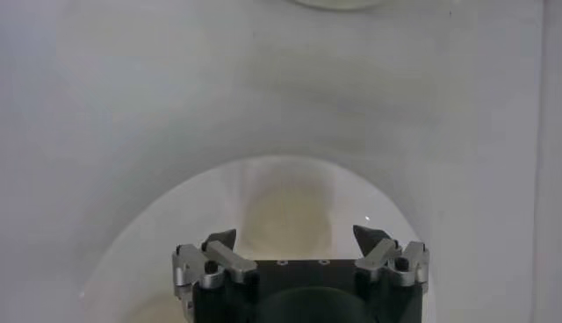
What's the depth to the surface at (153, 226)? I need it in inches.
approx. 8.9 inches
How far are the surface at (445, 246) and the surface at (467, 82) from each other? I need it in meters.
approx. 0.189 meters
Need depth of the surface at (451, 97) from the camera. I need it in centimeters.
approx. 32.4 centimeters
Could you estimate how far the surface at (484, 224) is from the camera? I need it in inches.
approx. 13.2 inches
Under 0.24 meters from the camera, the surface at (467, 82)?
no
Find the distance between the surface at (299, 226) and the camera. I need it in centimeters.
approx. 26.4 centimeters
